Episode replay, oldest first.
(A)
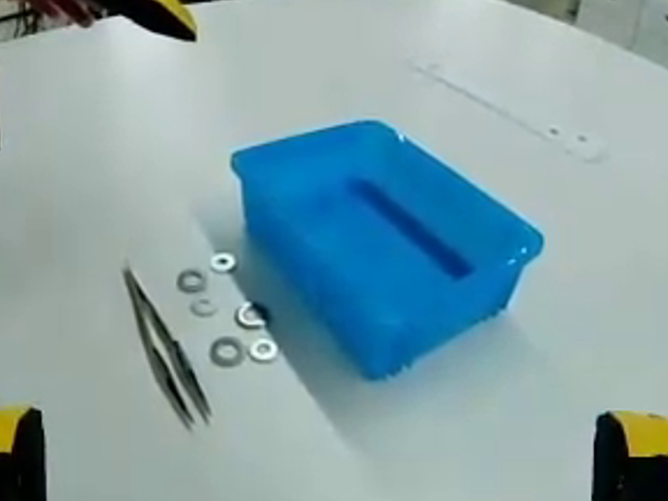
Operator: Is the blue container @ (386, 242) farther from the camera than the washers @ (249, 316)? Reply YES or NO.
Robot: YES.
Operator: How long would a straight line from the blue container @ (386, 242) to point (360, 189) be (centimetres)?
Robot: Roughly 6.3 cm.
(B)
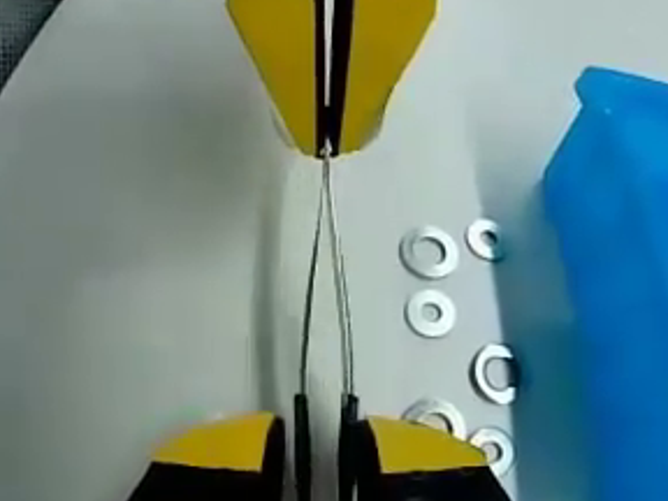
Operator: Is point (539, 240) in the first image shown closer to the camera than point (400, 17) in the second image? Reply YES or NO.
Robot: NO.
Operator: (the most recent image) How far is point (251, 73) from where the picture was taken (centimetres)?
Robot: Roughly 19.9 cm.
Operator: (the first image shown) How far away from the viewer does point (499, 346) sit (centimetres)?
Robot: Roughly 26.8 cm.
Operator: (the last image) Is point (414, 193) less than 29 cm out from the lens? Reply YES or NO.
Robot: YES.
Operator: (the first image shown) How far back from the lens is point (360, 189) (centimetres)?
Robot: Roughly 37.4 cm.
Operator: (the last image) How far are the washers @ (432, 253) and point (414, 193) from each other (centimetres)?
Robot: Roughly 2.5 cm.
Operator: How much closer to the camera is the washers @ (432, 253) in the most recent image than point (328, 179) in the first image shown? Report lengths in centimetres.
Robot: 20.1 cm.
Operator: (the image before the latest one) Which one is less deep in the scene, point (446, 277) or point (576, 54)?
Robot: Point (446, 277).
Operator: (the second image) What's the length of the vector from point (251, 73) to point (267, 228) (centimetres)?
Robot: Roughly 7.9 cm.
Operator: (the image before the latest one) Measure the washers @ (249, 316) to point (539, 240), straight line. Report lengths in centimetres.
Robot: Roughly 16.9 cm.
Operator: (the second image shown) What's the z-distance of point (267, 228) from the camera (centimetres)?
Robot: Roughly 16.1 cm.
